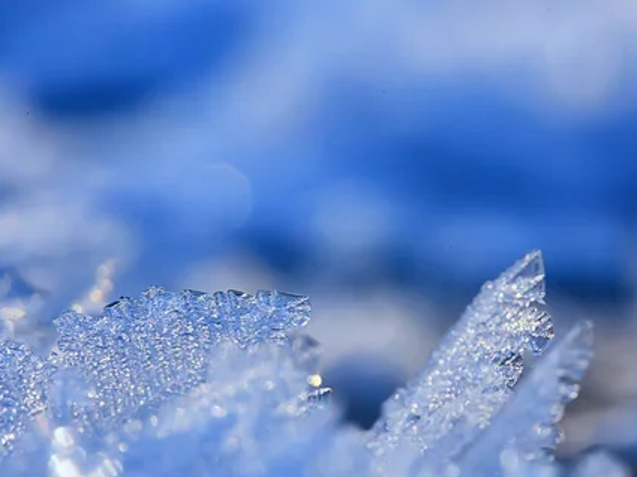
<question>Calculate the distance from the translucent ice shard seen at (x=165, y=342) to the frost crystal seen at (x=471, y=366). Use meters.</question>
<answer>About 0.018 metres</answer>
<question>Edge to edge, how wide is the frost crystal seen at (x=471, y=366) (meters)?</question>
<answer>About 0.005 metres</answer>
<question>Camera-to-frost crystal seen at (x=471, y=366) range (meters)?</question>
<answer>About 0.087 metres</answer>
<question>Estimate depth: the translucent ice shard seen at (x=165, y=342). Use meters.</question>
<answer>About 0.088 metres</answer>
